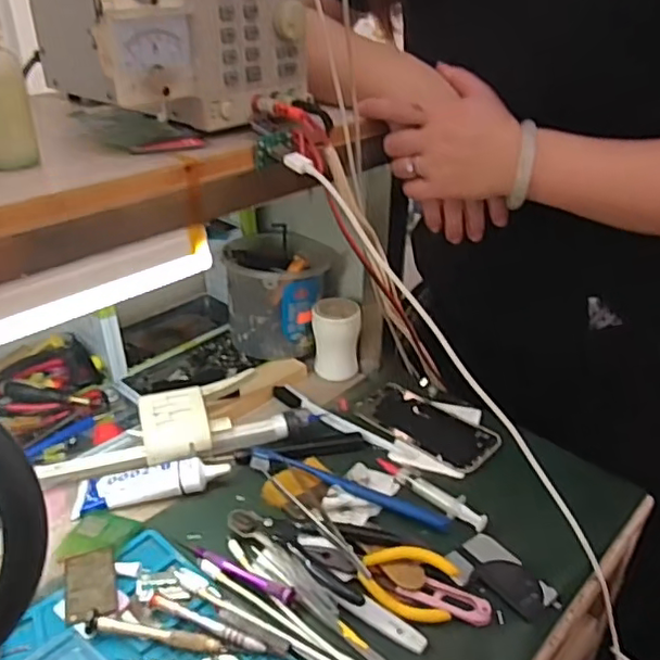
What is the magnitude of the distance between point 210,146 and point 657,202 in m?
0.359

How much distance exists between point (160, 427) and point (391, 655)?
276 mm

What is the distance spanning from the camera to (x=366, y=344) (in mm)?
721

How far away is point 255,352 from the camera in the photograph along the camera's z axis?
73.4 cm

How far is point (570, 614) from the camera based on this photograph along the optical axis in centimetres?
47.0

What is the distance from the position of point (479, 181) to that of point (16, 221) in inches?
13.87

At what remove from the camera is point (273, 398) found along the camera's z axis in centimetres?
69.2

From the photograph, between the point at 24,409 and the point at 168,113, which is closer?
the point at 168,113

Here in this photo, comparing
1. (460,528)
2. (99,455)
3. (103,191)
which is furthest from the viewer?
(99,455)

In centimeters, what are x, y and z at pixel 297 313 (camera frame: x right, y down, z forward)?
(-3.6, -1.9, 70.5)

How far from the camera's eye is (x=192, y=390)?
613 mm

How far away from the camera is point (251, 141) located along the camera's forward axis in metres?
0.480

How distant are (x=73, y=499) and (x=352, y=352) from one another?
32.7 cm

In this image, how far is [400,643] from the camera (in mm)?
443

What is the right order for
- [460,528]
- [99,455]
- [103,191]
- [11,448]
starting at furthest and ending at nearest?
[99,455], [460,528], [103,191], [11,448]

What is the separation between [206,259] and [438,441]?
302mm

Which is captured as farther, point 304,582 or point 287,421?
point 287,421

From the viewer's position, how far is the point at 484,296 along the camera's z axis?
2.701 feet

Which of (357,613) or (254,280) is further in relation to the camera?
(254,280)

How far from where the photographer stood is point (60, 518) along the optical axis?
549 millimetres

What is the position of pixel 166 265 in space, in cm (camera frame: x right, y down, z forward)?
(-11.8, -4.7, 45.7)

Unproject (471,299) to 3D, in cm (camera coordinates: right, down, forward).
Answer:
(18.6, -4.1, 82.9)

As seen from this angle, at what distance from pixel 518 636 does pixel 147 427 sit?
349 millimetres
